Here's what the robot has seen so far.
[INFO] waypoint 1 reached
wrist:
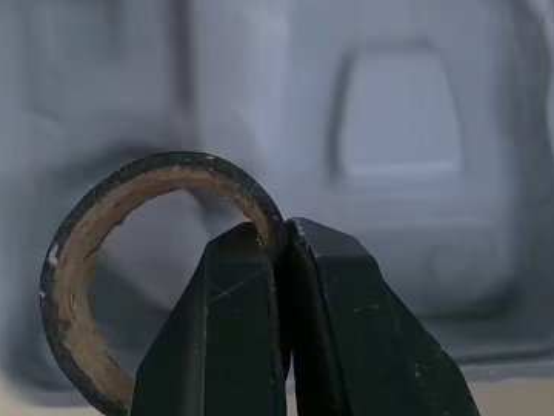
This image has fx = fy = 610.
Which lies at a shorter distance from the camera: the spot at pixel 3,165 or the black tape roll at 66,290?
black tape roll at 66,290

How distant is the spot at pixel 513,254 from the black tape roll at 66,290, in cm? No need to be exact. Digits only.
9

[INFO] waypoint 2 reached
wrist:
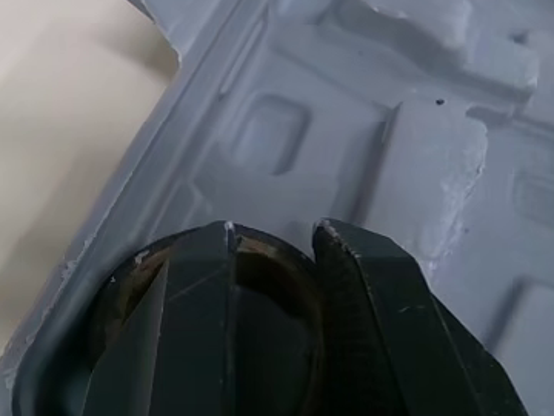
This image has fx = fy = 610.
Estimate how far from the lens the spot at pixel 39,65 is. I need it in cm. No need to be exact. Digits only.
14

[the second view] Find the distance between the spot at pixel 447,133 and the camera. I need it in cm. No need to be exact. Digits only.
13

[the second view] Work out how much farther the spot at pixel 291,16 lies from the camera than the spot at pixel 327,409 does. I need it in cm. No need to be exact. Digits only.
6

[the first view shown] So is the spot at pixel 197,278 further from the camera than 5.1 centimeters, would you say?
yes

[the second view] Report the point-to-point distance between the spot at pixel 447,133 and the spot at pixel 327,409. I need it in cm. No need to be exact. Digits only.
7

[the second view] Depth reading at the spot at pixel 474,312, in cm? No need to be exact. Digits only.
11

